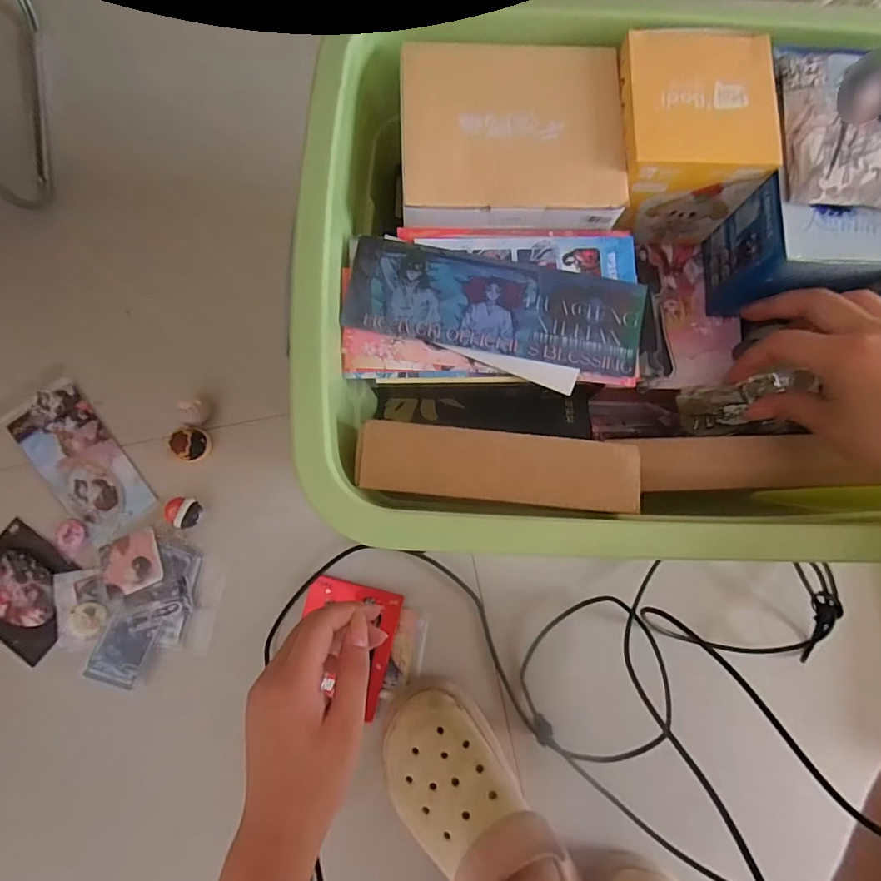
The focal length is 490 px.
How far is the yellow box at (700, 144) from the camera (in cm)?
33.6
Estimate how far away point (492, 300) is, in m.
0.30
